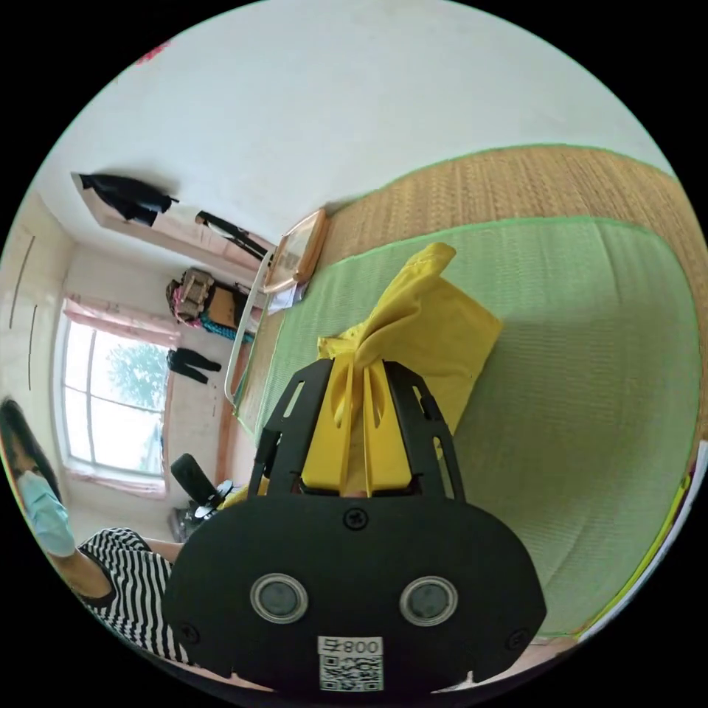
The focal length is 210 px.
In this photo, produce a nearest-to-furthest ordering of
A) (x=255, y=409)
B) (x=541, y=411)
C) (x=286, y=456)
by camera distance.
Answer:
(x=286, y=456)
(x=541, y=411)
(x=255, y=409)

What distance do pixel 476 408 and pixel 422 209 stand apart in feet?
1.619

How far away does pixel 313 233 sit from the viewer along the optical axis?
2.383 ft

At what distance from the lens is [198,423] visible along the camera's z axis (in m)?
2.676

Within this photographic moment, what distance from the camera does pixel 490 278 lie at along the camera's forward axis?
0.311 m

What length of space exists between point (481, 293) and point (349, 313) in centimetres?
33.9

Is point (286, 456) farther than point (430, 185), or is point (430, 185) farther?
point (430, 185)

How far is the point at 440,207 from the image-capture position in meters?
0.407

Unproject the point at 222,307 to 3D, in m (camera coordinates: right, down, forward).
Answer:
(-1.622, -0.643, 2.137)

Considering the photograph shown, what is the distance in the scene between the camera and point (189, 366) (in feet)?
7.986

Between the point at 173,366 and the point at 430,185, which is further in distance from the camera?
the point at 173,366

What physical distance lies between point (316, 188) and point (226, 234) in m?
0.750

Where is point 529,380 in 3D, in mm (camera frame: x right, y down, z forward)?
(248, 28, 242)

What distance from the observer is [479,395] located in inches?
11.41

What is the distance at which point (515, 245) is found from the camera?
279 mm

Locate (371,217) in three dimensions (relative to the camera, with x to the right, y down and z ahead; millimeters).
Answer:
(42, -467, 588)

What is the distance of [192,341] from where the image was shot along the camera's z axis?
242.2cm

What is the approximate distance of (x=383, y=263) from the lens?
0.509 meters

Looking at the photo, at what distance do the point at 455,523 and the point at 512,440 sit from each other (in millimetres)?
283

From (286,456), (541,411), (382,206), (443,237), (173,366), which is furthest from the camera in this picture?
(173,366)

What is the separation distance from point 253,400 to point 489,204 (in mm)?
1110

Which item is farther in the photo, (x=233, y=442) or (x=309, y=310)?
(x=233, y=442)

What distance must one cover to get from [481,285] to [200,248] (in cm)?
228.1
